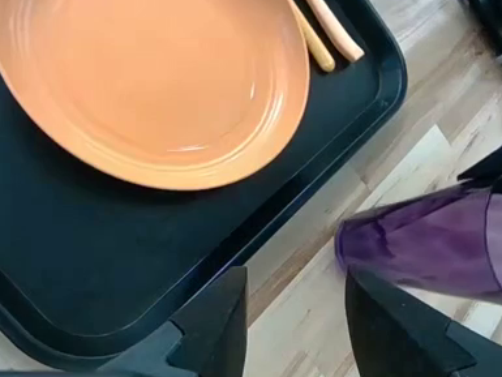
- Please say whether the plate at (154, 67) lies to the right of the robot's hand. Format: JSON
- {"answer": false}
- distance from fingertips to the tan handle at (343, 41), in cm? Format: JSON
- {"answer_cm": 38.8}
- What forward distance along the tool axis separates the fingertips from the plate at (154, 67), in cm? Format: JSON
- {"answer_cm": 26.7}
